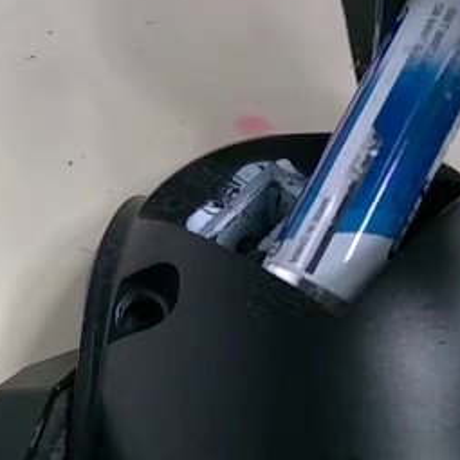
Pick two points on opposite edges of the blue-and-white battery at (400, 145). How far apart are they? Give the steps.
Real size ≈ 1.2 cm
Edge pixels: (345, 115), (439, 166)
Size in pixels = √((439 − 345)² + (166 − 115)²) = 107 px
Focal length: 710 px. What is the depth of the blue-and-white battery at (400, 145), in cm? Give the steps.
Depth = focal length × real size ÷ size in pixels = 710 × 1.2 ÷ 107 = 8.0 cm
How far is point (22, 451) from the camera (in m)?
0.069
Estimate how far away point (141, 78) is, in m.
0.136
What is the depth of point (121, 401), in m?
0.076
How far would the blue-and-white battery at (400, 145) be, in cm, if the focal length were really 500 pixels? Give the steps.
Depth = focal length × real size ÷ size in pixels = 500 × 1.2 ÷ 107 = 5.6 cm
